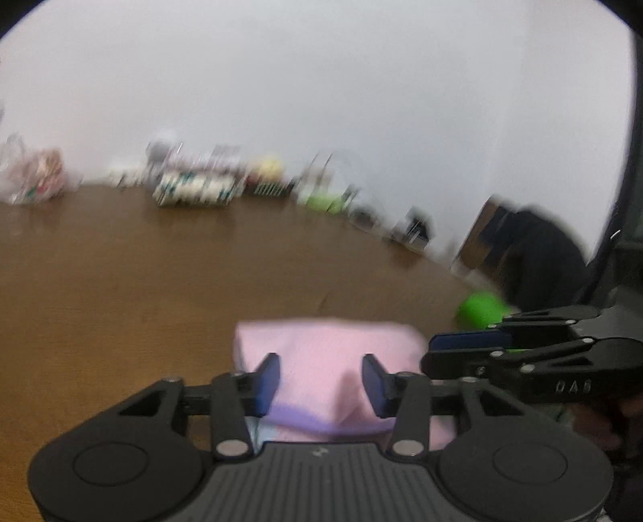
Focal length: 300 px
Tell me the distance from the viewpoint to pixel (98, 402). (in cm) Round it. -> Close to 15 centimetres.
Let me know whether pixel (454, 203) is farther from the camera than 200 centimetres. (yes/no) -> no
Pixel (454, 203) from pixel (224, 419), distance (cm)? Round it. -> Around 127 centimetres.
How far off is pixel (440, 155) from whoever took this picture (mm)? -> 971 millimetres, roughly.
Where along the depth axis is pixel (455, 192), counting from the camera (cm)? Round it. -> 109 centimetres or so.
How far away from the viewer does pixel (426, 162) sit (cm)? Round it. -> About 96 centimetres.
